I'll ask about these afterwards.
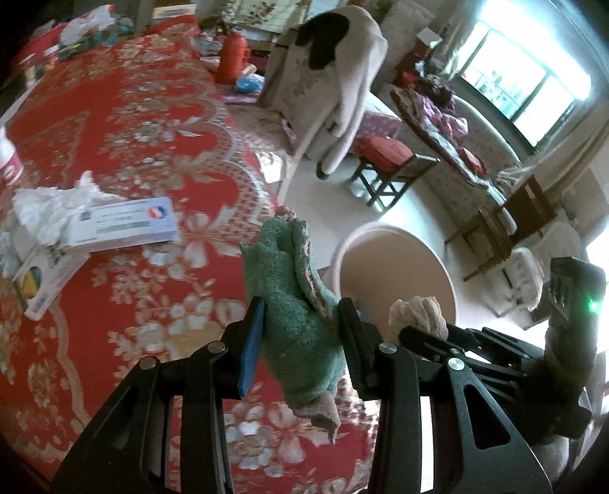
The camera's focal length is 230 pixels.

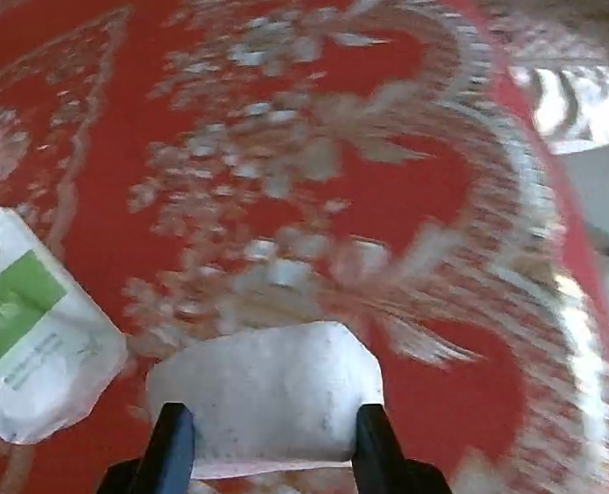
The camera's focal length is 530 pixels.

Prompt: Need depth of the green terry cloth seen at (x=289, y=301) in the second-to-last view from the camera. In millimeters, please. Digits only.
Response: 119

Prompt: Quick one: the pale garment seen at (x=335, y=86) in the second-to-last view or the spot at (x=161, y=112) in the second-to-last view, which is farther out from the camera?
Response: pale garment seen at (x=335, y=86) in the second-to-last view

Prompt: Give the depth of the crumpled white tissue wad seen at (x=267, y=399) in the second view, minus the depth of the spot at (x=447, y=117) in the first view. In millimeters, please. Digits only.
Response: -1694

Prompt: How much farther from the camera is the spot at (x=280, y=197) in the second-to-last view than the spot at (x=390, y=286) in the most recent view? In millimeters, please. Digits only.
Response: 791

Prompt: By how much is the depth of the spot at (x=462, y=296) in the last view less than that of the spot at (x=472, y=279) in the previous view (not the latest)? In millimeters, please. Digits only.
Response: 1349

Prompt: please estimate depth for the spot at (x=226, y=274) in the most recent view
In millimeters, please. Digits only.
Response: 250

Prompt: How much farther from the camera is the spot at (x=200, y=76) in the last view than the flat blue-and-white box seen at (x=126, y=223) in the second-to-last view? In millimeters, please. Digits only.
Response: 179

